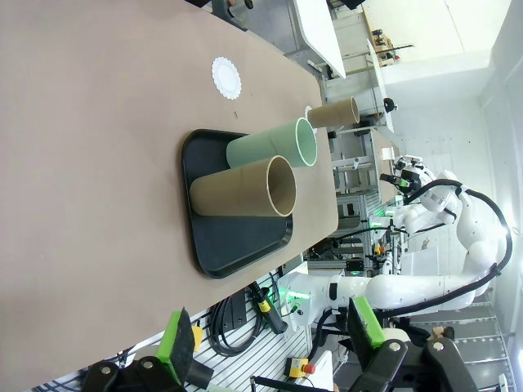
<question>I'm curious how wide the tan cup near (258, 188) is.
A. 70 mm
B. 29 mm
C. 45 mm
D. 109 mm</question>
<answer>A</answer>
